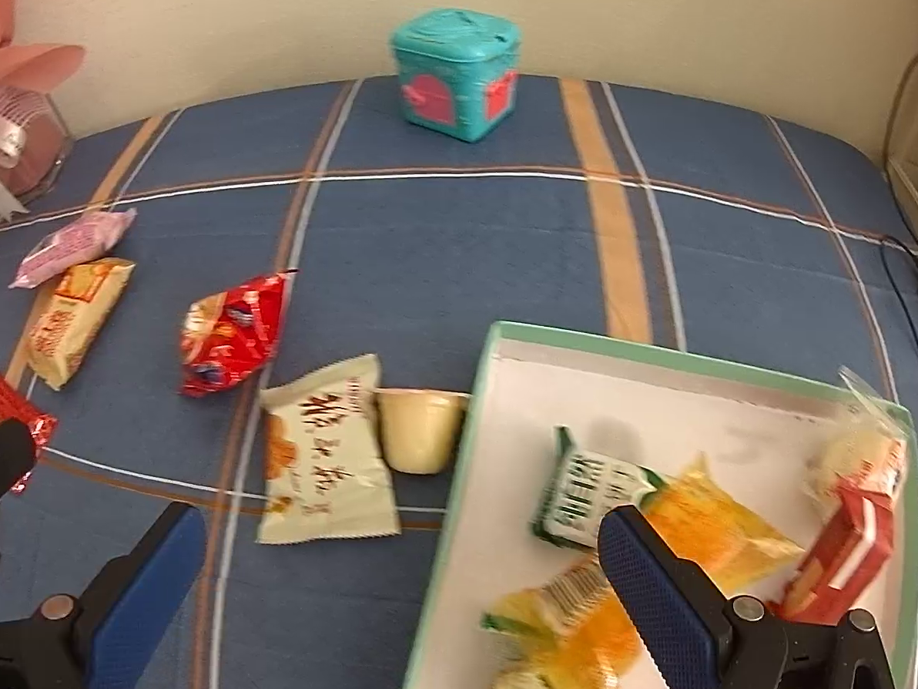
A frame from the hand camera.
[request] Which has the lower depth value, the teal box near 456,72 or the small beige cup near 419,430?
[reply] the small beige cup
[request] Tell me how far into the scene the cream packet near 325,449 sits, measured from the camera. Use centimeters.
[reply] approximately 21.5 centimeters
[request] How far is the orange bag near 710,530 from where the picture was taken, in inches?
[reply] approximately 4.9 inches
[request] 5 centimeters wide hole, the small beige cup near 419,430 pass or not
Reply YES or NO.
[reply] YES
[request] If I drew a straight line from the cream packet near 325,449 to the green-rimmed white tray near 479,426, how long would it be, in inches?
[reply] approximately 2.8 inches
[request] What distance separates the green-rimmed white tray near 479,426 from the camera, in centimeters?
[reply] approximately 20.7 centimeters
